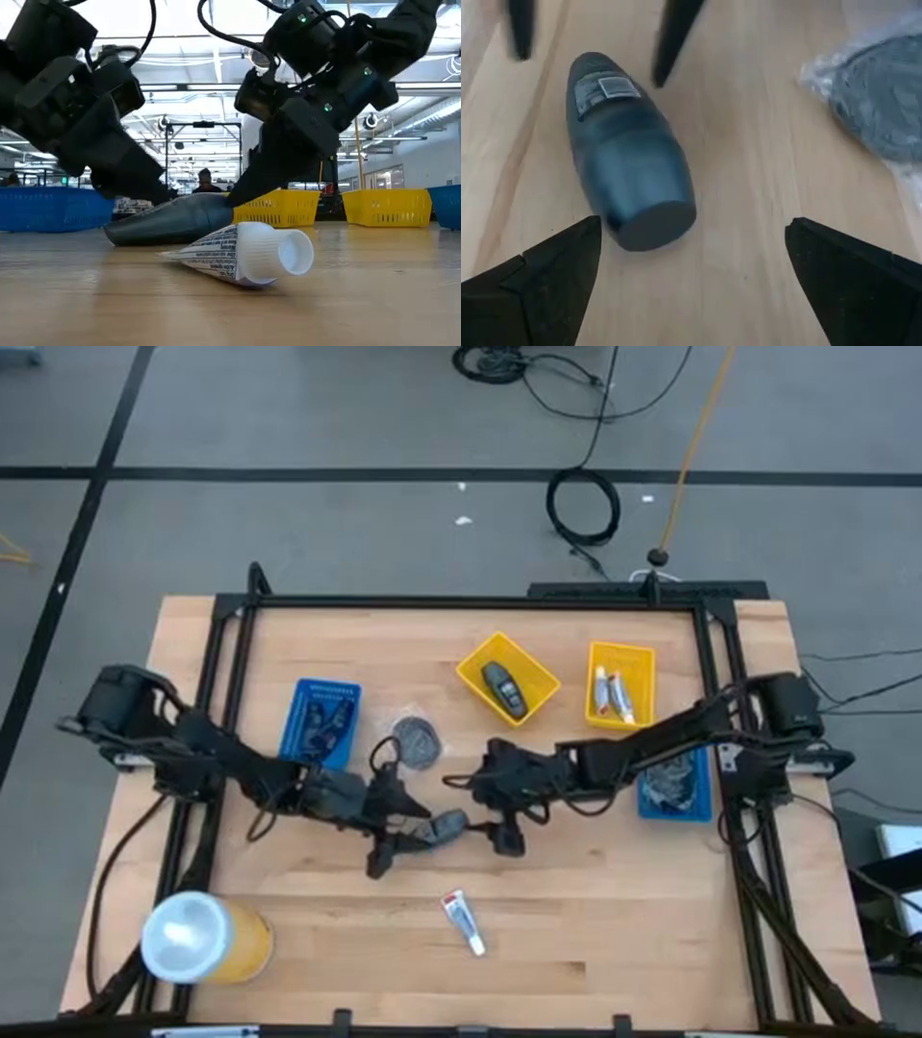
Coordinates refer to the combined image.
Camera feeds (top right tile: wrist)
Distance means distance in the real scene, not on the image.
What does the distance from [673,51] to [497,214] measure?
106 millimetres

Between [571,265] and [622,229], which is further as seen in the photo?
[622,229]

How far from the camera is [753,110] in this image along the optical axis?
167mm

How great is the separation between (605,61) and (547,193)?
0.067 meters

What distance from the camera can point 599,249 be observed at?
0.103 meters

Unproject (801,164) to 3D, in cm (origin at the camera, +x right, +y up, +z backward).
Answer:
(5.1, 0.4, -15.3)

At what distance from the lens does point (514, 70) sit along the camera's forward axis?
177mm

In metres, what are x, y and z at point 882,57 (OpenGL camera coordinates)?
(0.099, 0.060, -0.174)

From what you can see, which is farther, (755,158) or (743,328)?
(755,158)

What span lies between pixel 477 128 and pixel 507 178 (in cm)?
3.9

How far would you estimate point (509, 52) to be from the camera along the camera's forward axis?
18.4 centimetres

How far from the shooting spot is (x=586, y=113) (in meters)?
0.121

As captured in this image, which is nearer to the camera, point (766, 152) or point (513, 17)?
point (513, 17)

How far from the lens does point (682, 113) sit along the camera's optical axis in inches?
6.50

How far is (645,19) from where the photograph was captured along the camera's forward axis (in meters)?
0.198

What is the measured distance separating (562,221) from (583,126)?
46 millimetres

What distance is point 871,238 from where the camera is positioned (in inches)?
5.45
